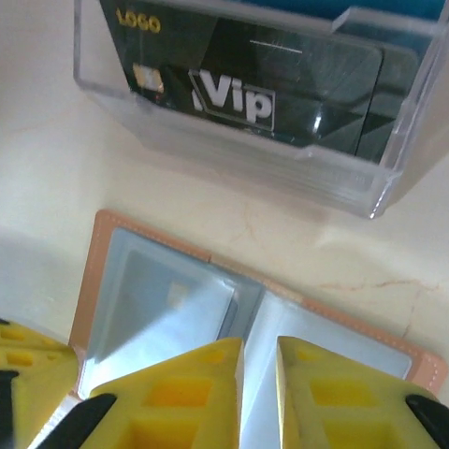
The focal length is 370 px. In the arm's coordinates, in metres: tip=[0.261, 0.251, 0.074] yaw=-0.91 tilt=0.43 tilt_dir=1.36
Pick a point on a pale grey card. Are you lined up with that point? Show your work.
Pale grey card: at (159, 309)
Where the gripper would land: (301, 287)
Error right in the picture ≈ -0.060 m
Error up in the picture ≈ -0.013 m
Picture right, in the arm's axes = (cos(yaw), sin(yaw)) = (cos(-0.91), sin(-0.91)) = (0.614, -0.790)
Picture up, in the arm's axes = (-sin(yaw), cos(yaw)) = (0.790, 0.614)
Move = error right × picture right + error up × picture up = -0.060 × (0.614, -0.790) + (-0.013) × (0.790, 0.614) = (-0.047, 0.039) m
Goal = tip + move = (0.261, 0.251) + (-0.047, 0.039) = (0.214, 0.290) m
Distance to move = √((-0.047)² + 0.039²) = 0.061 m
Lined up (within 0.02 m)? 0.061 ≥ 0.02, so no
